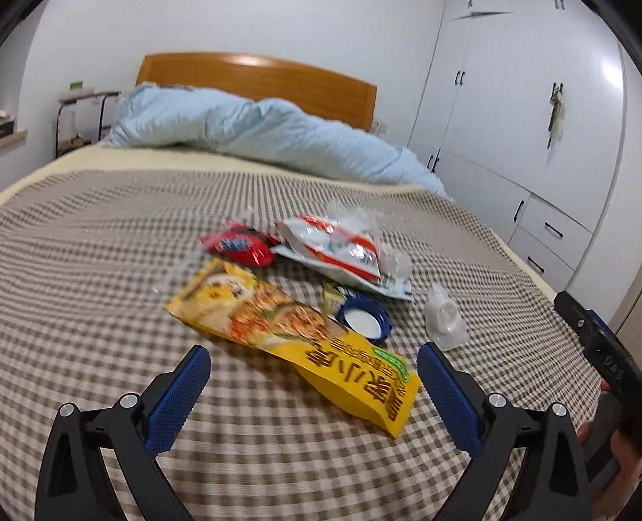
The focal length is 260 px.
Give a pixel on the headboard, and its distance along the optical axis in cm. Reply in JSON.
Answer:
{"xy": [258, 83], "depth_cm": 144.7}

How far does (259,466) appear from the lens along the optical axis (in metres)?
0.109

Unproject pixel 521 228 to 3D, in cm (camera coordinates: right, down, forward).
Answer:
(106.8, -18.8, 106.5)

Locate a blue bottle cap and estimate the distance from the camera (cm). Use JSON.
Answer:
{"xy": [364, 320], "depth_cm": 23.1}

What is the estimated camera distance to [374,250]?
0.313 metres

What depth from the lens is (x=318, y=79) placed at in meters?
1.538

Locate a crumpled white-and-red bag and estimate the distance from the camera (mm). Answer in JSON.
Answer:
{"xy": [337, 253], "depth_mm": 304}

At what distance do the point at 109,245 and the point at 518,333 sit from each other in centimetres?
61.3

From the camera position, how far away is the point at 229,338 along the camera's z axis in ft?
0.580

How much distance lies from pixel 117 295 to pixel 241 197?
0.340 m

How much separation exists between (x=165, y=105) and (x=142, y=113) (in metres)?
0.137

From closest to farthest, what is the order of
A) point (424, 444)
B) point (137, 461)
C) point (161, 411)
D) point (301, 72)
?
point (137, 461) → point (161, 411) → point (424, 444) → point (301, 72)

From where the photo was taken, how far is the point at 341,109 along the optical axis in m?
1.691

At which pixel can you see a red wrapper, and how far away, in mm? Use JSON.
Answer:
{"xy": [239, 247], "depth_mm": 288}

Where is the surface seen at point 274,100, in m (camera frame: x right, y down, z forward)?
(-0.153, -0.547, 0.747)

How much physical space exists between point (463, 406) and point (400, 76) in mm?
2353

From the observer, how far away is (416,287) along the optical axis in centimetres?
35.7

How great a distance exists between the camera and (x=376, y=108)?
1808mm

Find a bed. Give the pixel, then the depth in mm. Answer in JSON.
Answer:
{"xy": [107, 228], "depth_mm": 279}

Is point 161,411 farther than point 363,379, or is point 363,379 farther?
point 363,379

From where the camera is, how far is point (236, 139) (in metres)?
0.788

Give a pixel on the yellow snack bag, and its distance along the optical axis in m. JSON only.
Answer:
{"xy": [291, 328], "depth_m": 0.179}

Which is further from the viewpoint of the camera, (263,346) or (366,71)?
(366,71)
